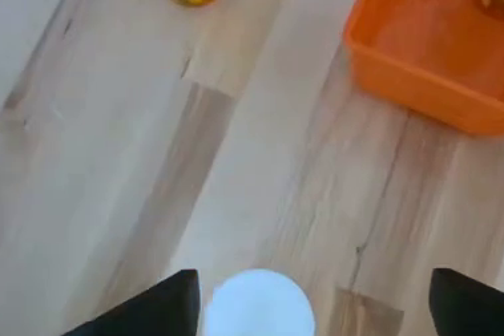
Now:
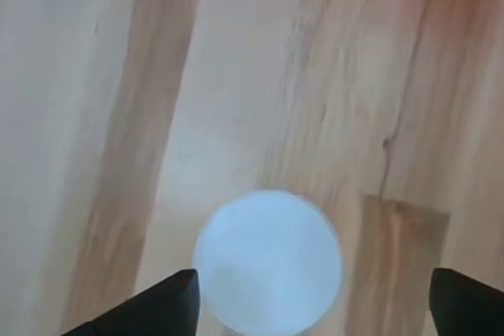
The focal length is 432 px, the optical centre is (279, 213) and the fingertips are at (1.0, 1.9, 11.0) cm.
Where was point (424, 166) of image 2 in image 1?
[386, 271]
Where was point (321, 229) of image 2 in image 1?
[301, 302]
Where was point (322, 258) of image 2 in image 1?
[299, 323]
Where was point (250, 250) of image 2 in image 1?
[247, 311]
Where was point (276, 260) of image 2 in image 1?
[265, 321]
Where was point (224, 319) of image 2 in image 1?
out of view
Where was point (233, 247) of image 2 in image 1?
[233, 308]
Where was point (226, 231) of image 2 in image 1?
[231, 295]
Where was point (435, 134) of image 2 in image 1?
[397, 247]
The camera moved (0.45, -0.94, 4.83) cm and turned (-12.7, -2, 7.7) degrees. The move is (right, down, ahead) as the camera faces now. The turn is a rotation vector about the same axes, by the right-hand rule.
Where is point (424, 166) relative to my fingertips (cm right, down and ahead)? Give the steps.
Match in image 1: (386, 271)
Lens distortion: small
Corrected for the turn = (386, 271) rotated by (12.7, 2, -7.7) degrees = (402, 159)
Disparity in x = 402 − 424 = -22 px
Pixels from centre = 402 − 279 = 123 px
Depth = (focal length × move right − pixels from centre × move ahead) ÷ disparity = (432 × 0.45 − 123 × 4.83) ÷ (-22) = (194.4 − 594.09) ÷ (-22) = -399.69 ÷ (-22) = 18.2 cm
Right of the camera = (x − centre x) × depth ÷ focal length = (424 − 279) × 18.2 ÷ 432 = 6.1 cm
Down from the camera = (y − centre y) × depth ÷ focal length = (166 − 213) × 18.2 ÷ 432 = -2.0 cm
From the fingertips = (right, down, depth) − fingertips = (6.1, -2.0, 18.2) − (1.0, 1.9, 11.0) = (5.1, -3.9, 7.2) cm
Between the fingers? no
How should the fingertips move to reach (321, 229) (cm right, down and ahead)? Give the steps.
Match in image 1: (301, 302)
Lens distortion: small
Corrected for the turn = (301, 302) rotated by (12.7, 2, -7.7) degrees = (321, 201)
Disparity in y = 201 − 229 = -28 px
Pixels from centre = 201 − 213 = -12 px
Depth = (focal length × move down − pixels from centre × move ahead) ÷ disparity = (432 × (-0.94) − (-12) × 4.83) ÷ (-28) = (-406.08 − (-57.96)) ÷ (-28) = -348.12 ÷ (-28) = 12.4 cm
Right of the camera = (x − centre x) × depth ÷ focal length = (321 − 279) × 12.4 ÷ 432 = 1.2 cm
Down from the camera = (y − centre y) × depth ÷ focal length = (229 − 213) × 12.4 ÷ 432 = 0.5 cm
From the fingertips = (right, down, depth) − fingertips = (1.2, 0.5, 12.4) − (1.0, 1.9, 11.0) = (0.2, -1.4, 1.4) cm
Between the fingers? no
